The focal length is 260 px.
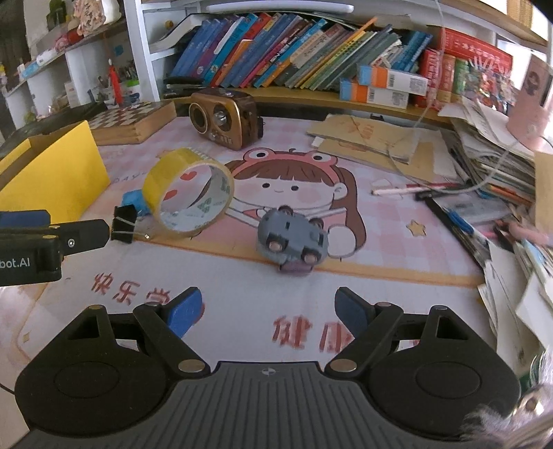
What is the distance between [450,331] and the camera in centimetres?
6.7

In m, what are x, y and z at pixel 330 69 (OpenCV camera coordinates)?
(0.137, -0.346, 0.470)

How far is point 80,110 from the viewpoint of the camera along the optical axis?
59.1 cm

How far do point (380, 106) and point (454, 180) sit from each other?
8.80 inches

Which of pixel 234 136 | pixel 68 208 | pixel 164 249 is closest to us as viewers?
pixel 164 249

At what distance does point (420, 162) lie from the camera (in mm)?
344

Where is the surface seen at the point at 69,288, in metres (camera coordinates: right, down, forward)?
(-0.222, 0.065, 0.221)

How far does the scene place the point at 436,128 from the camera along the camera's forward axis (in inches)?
16.36

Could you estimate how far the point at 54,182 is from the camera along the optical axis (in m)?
0.252

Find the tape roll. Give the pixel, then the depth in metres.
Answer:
(188, 197), 0.317 metres

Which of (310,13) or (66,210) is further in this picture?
(310,13)

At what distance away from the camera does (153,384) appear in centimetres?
4.7

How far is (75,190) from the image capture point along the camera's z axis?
0.292 m

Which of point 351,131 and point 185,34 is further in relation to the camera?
point 185,34

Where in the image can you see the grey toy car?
(292,240)

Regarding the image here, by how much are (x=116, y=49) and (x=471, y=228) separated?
119.4 cm

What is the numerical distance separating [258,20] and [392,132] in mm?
375

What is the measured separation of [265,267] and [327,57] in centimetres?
47.8

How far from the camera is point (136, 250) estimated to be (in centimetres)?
25.8
